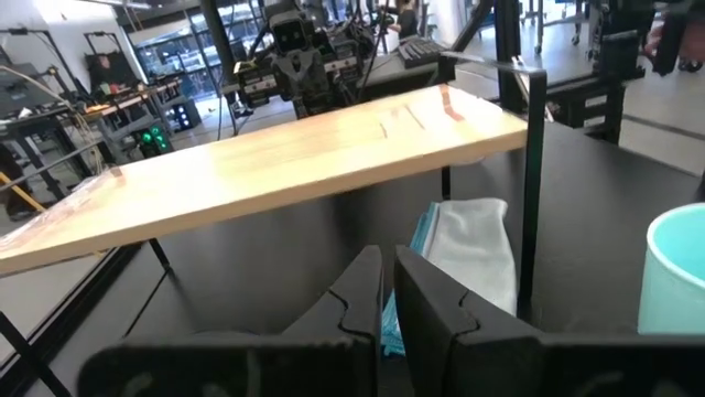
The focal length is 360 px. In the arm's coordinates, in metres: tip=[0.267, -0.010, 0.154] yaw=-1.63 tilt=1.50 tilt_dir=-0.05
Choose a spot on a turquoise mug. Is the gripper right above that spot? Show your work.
Turquoise mug: at (672, 308)
Where the gripper would land: below the image
Error right in the image ≈ 0.130 m
Error up in the image ≈ 0.047 m
Image right, in the arm's axes = (cos(yaw), sin(yaw)) = (cos(-1.63), sin(-1.63)) = (-0.059, -0.998)
Image up, in the arm's axes = (-sin(yaw), cos(yaw)) = (0.998, -0.059)
Move = error right · image right + error up · image up = 0.130 · (-0.059, -0.998) + 0.047 · (0.998, -0.059) = (0.039, -0.133) m
Goal = tip + move = (0.267, -0.010) + (0.039, -0.133) = (0.306, -0.143) m
Distance to move = √(0.039² + (-0.133)²) = 0.139 m
Lined up (within 0.02 m)? 0.139 ≥ 0.02, so no
